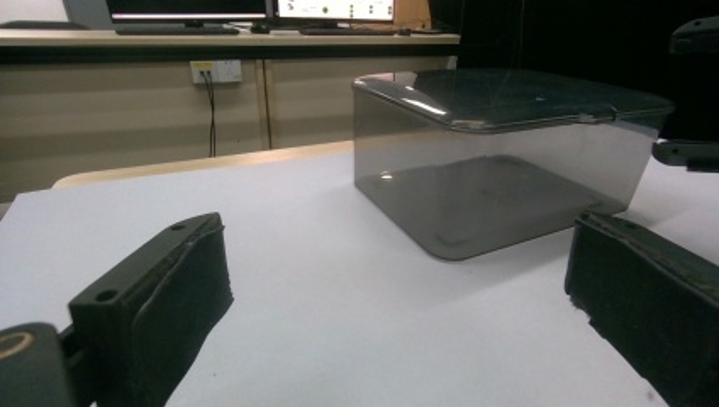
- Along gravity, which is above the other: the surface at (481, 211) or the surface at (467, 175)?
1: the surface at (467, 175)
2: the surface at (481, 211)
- 1: the surface at (467, 175)
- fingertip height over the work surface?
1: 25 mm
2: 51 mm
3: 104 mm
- 3: 104 mm
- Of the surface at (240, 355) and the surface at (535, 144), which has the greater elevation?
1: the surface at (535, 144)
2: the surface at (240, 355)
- 1: the surface at (535, 144)
